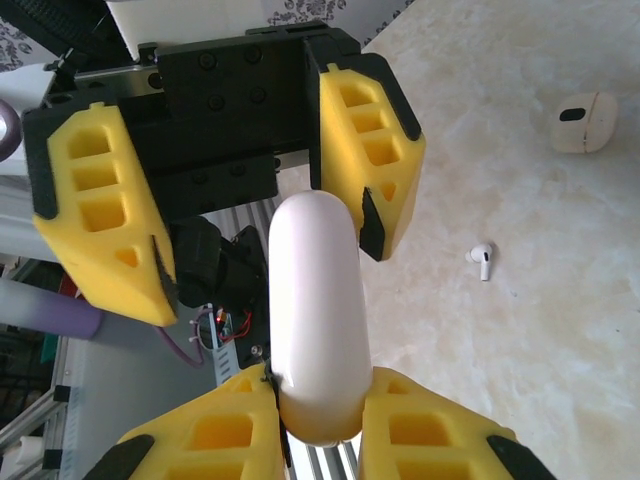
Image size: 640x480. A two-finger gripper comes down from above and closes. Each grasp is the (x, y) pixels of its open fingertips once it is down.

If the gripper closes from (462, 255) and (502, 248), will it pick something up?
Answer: Yes

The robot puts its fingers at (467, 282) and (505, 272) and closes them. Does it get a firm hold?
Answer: No

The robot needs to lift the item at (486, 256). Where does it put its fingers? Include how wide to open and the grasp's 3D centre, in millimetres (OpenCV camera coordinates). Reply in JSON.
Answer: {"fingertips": [[465, 264], [502, 255]], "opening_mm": 32, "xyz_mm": [143, 14, 345]}

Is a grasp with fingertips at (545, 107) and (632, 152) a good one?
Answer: Yes

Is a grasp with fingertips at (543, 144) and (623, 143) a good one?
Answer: Yes

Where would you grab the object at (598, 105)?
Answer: [[543, 129], [632, 129]]

